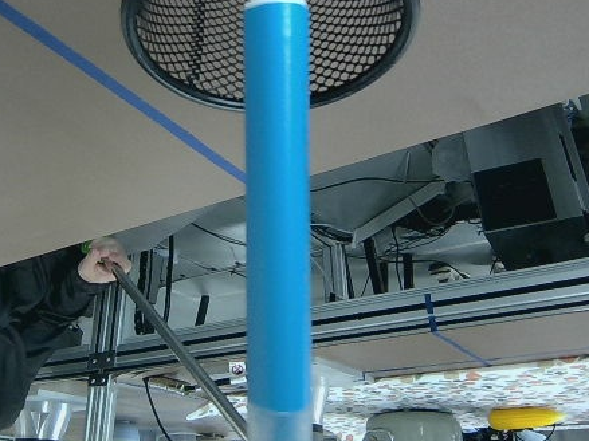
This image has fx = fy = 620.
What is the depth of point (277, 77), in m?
0.12
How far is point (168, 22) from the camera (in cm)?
22.1
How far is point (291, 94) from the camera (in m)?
0.12
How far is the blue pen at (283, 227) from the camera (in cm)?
12.0
